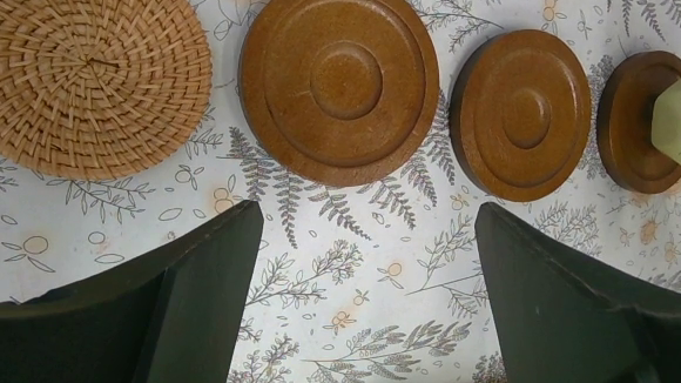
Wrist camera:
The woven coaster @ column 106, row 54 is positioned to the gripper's left.
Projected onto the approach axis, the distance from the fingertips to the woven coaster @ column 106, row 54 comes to 0.07 m.
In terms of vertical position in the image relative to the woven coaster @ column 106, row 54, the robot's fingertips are further down.
